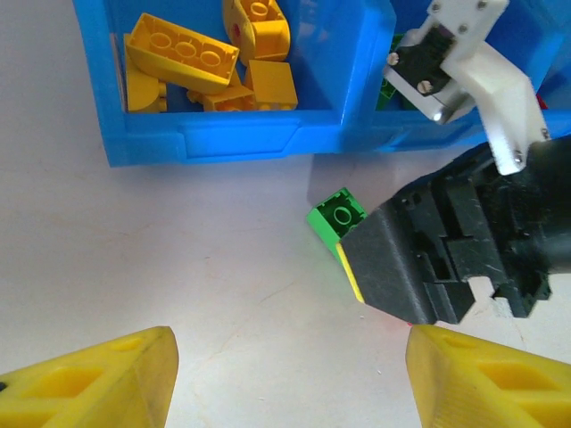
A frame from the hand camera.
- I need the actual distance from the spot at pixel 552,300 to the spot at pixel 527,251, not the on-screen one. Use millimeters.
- 220 mm
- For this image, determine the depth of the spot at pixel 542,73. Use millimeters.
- 263 mm
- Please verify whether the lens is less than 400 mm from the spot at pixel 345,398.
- yes
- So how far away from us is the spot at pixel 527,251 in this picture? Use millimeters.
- 136 mm
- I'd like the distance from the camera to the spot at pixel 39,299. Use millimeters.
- 188 mm
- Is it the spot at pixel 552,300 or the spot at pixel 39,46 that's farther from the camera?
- the spot at pixel 552,300
